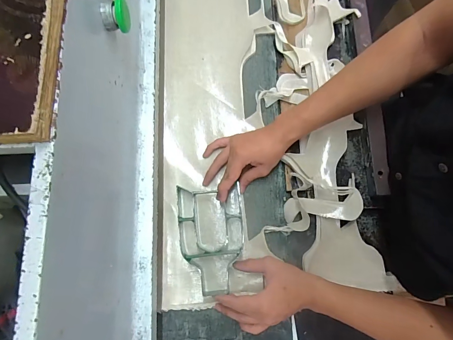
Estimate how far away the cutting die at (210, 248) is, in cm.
48.7
